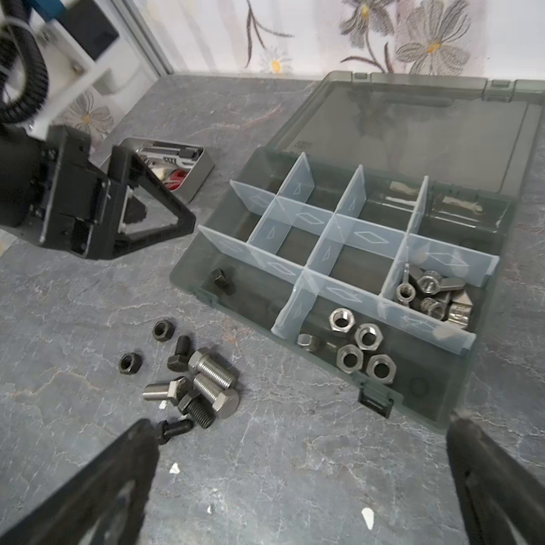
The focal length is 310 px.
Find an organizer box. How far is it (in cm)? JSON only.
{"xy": [435, 368], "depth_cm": 26.6}
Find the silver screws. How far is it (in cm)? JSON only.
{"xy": [215, 373], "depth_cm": 31.1}
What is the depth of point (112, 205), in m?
0.19
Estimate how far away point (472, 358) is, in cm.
22.4
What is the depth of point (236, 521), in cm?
25.8
